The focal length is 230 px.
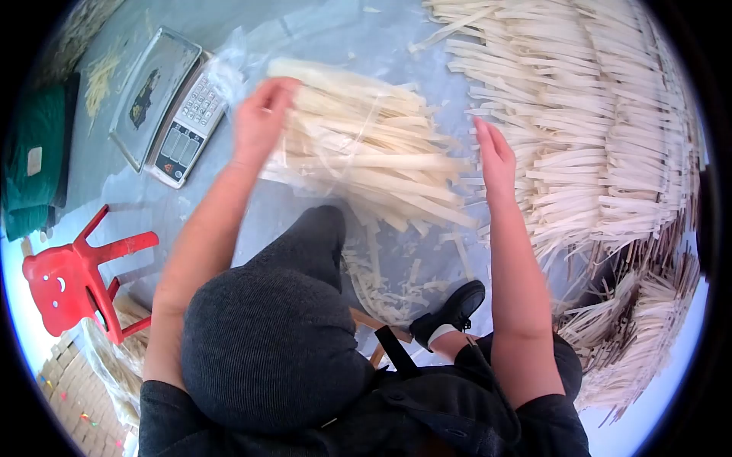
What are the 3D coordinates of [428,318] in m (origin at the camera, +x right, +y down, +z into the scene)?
(0.202, 0.271, 0.614)

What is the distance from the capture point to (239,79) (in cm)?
36.0

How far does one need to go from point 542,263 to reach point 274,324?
2.807 ft

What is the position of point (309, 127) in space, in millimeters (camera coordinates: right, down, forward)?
(-75, -149, 331)

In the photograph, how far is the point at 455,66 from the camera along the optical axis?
417mm

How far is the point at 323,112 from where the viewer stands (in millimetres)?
341

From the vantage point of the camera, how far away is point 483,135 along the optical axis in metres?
0.292

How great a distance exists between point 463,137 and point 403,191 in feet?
0.850

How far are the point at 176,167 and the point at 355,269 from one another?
1.722ft

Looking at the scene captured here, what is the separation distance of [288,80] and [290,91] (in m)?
0.016

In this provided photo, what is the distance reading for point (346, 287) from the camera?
0.584 metres

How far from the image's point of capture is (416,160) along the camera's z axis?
1.192 feet

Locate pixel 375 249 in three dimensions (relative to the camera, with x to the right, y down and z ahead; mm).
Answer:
(41, 60, 553)

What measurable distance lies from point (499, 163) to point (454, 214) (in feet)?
0.370

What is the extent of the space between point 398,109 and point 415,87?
0.086 metres

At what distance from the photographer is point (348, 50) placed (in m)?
0.415

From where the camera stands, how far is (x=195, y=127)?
0.410 meters

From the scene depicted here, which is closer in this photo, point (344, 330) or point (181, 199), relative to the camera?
point (344, 330)

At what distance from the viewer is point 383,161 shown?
35.2 centimetres
